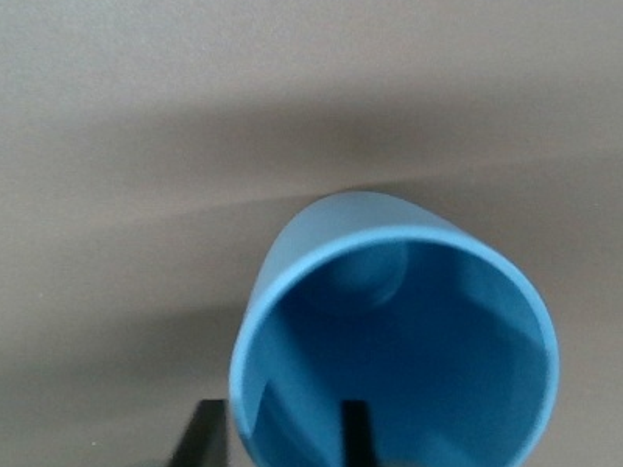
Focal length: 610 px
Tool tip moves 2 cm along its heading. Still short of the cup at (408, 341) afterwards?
Yep
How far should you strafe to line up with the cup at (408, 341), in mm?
41 mm right
